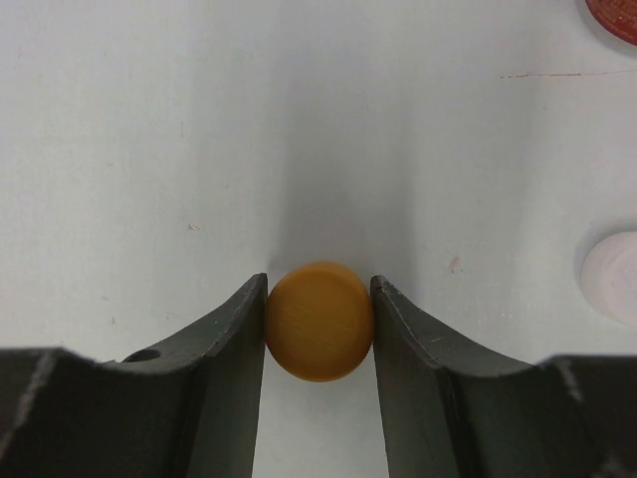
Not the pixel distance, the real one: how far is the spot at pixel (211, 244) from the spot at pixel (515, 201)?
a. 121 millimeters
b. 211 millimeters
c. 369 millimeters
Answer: a
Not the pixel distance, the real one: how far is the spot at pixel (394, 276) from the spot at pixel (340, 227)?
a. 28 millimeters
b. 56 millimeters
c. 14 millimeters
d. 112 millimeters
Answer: a
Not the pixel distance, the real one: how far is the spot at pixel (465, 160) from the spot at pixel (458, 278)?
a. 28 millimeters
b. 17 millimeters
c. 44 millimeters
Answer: c
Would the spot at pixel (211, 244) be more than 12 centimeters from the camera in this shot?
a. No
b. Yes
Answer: b
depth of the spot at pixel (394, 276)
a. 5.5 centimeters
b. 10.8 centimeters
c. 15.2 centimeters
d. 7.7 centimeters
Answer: c
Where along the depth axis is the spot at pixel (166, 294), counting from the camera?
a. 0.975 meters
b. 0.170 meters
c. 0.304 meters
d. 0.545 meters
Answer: b
